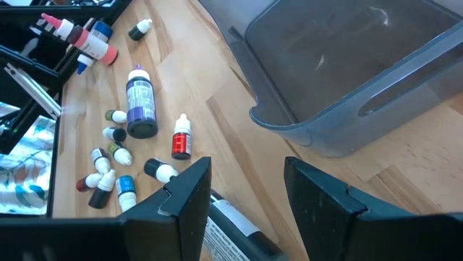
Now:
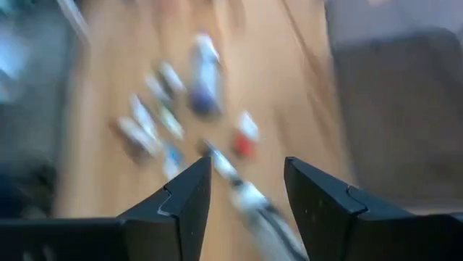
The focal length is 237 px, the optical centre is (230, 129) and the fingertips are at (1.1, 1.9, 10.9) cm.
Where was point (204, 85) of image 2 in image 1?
[140, 105]
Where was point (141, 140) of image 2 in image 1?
[101, 185]
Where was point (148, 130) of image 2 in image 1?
[104, 172]
